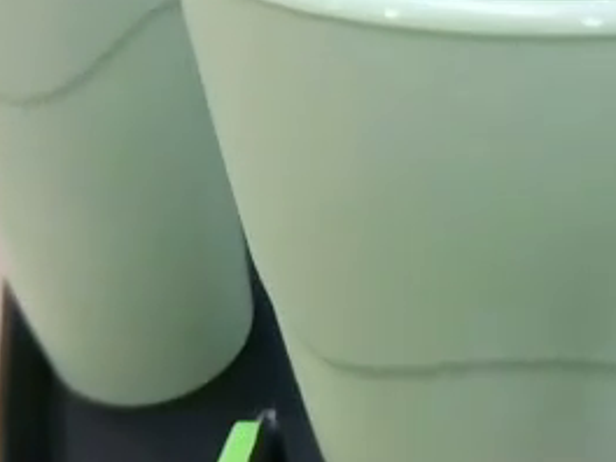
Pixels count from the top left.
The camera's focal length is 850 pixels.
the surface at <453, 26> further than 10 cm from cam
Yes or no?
No.
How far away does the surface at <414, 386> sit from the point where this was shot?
10.3 cm.
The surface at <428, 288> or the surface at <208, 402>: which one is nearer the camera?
The surface at <428, 288>.
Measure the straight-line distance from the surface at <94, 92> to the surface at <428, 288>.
10.4 cm.
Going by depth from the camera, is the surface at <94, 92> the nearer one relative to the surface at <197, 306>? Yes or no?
Yes.
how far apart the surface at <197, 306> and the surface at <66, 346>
3.9 cm.
